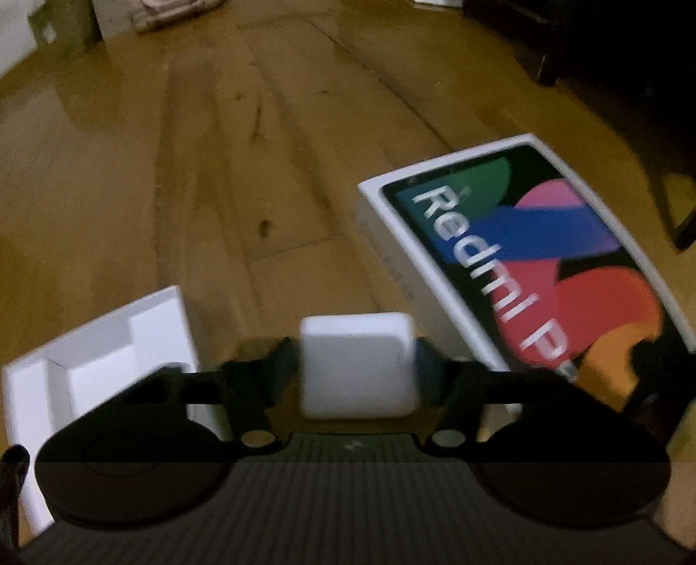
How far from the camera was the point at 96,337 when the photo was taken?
0.508 feet

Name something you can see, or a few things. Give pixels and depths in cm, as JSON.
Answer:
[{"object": "colourful Redmi Pad box lid", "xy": [535, 260], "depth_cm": 17.3}, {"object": "wooden floor", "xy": [217, 152], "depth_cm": 27.7}, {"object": "charger", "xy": [357, 363], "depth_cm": 14.7}, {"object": "white moulded tray insert", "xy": [100, 360], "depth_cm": 16.8}]

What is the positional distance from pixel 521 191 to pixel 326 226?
0.473ft

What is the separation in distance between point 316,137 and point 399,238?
0.166m

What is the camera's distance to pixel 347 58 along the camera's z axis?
0.395 metres

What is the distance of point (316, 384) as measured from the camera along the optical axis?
144mm

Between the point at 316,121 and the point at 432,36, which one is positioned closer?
the point at 316,121

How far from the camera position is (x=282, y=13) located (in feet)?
1.810

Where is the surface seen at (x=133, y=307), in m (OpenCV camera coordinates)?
(-0.125, 0.021, 0.155)

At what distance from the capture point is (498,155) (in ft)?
0.728

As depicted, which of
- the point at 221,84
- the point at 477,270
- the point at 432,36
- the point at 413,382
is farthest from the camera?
the point at 432,36

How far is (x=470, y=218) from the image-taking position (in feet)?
0.615

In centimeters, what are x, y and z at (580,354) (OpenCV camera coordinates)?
(12.5, 4.7, 14.2)

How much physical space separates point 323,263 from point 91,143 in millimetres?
376

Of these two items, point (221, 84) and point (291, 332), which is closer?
point (291, 332)

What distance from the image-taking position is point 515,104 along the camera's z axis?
353mm

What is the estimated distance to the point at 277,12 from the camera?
558 millimetres

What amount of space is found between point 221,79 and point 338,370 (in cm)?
41.5
